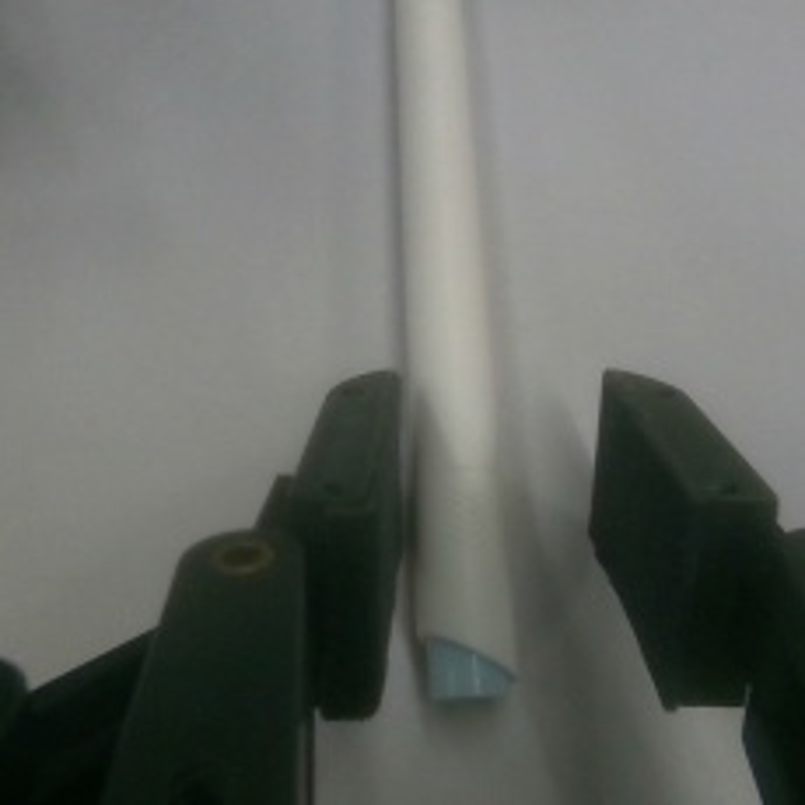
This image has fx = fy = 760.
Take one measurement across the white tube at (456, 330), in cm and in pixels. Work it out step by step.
Real size: about 1.3 cm
Endpoints: (408, 334), (488, 328)
Size in the image = sqrt((488 - 408)^2 + (334 - 328)^2) = 80 px
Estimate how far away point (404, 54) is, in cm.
14.7
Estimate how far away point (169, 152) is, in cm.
13.5
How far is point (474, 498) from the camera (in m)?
0.110
